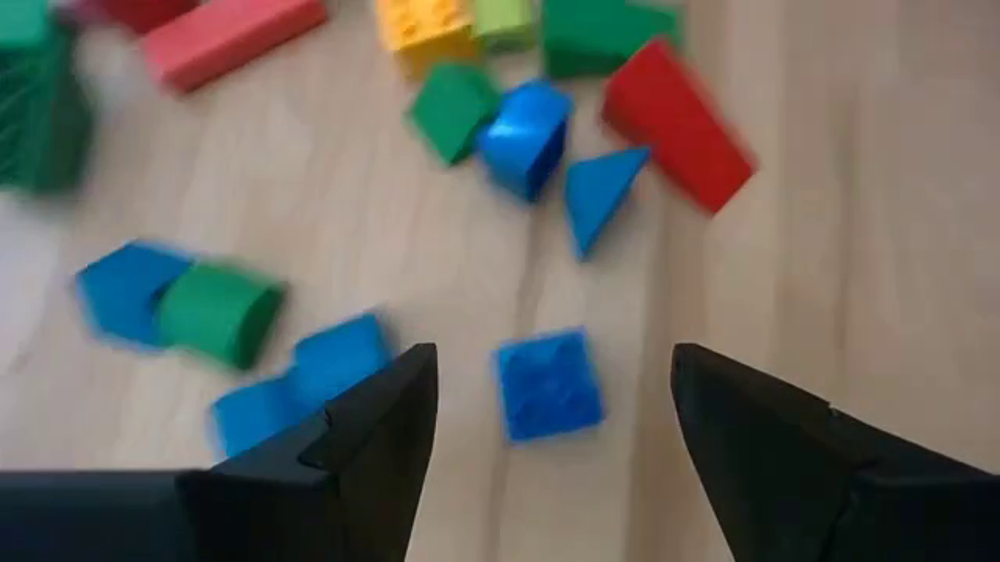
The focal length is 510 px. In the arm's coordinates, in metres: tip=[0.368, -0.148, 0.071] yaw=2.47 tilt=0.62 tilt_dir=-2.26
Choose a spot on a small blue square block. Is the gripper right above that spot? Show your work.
Small blue square block: at (549, 383)
Spot straight below the gripper: (532, 392)
Gap right in the image ≈ 0.006 m
Gap up in the image ≈ 0.004 m
Image right, in the arm's axes = (cos(yaw), sin(yaw)) = (cos(2.47), sin(2.47)) = (-0.783, 0.622)
Image up, in the arm's axes = (-sin(yaw), cos(yaw)) = (-0.622, -0.783)
Move = gap right * image right + gap up * image up = 0.006 * (-0.783, 0.622) + 0.004 * (-0.622, -0.783) = (-0.007, 0.001) m
New position = tip + move = (0.368, -0.148) + (-0.007, 0.001) = (0.361, -0.147) m
Length of the move = sqrt((-0.007)^2 + 0.001^2) = 0.007 m
Lined up (within 0.02 m)? 0.007 < 0.02, so yes
